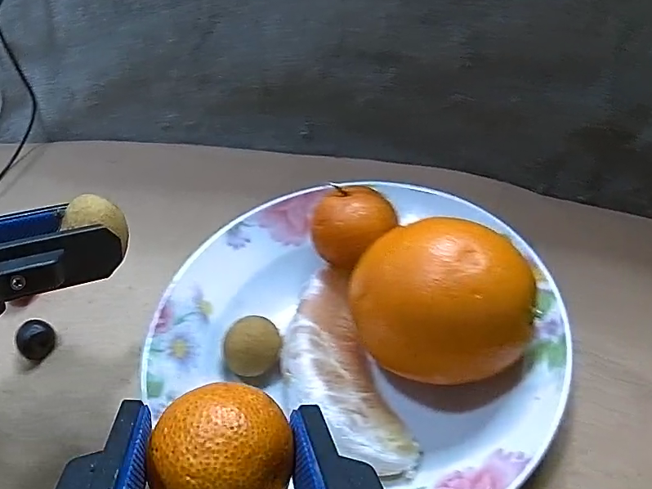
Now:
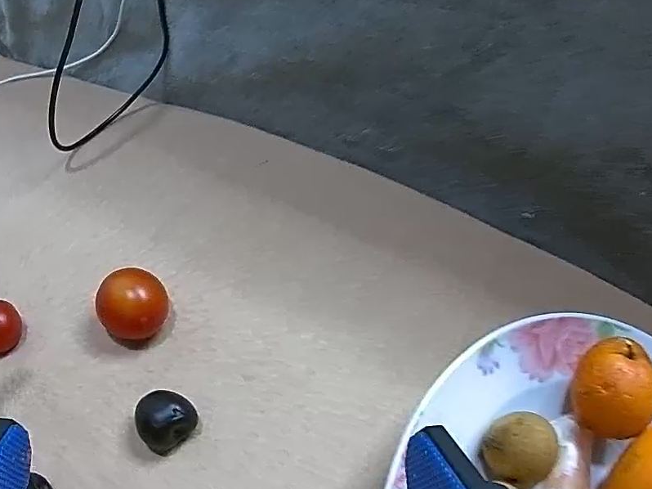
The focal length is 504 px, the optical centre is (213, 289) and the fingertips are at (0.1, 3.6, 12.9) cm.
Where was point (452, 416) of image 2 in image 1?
[209, 284]
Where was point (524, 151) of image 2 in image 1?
[266, 85]
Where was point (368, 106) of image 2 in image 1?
[161, 97]
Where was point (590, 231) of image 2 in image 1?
[362, 125]
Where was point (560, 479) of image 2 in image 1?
[300, 305]
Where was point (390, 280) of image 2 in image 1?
[195, 213]
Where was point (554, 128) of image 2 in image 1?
[274, 58]
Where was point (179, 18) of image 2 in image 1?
[33, 78]
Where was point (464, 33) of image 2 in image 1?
[187, 20]
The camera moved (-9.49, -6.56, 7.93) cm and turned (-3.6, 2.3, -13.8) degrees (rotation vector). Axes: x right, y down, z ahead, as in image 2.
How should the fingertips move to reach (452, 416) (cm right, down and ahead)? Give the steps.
In image 1: (209, 284)
Lens distortion: too large to triangulate
Depth by eye ≈ 16.2 cm
Right of the camera ≈ 8.5 cm
Down from the camera ≈ 4.5 cm
From the fingertips = (right, down, depth) − fingertips = (8.5, 4.5, 16.2) − (0.1, 3.6, 12.9) = (8.4, 0.9, 3.3) cm
Would closing now pinch that exact spot? no
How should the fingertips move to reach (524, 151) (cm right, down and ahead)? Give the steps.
In image 1: (266, 85)
Lens distortion: too large to triangulate
Depth by eye ≈ 20.0 cm
Right of the camera ≈ 14.7 cm
Down from the camera ≈ -6.5 cm
From the fingertips = (right, down, depth) − fingertips = (14.7, -6.5, 20.0) − (0.1, 3.6, 12.9) = (14.6, -10.1, 7.1) cm
Would closing now pinch that exact spot? no
